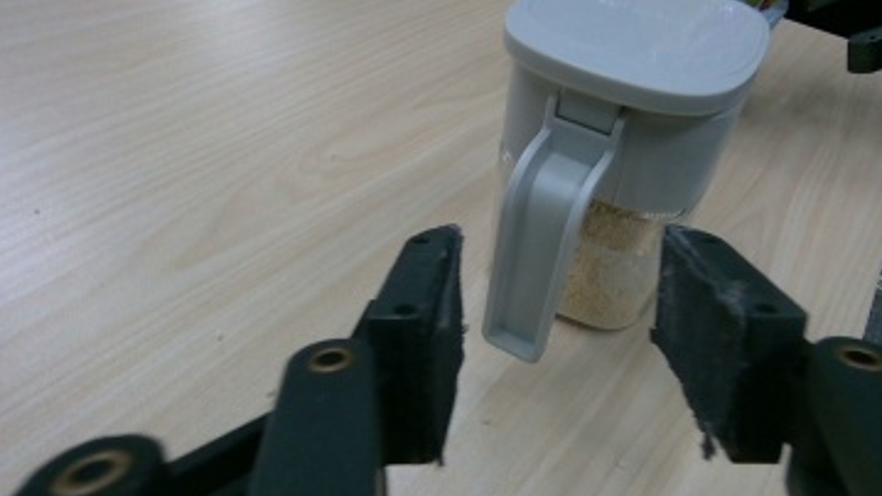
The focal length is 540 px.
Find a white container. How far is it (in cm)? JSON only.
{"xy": [635, 50], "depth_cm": 14.9}
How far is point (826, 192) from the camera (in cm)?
30.6
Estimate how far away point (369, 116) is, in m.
0.309
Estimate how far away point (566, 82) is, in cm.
14.3
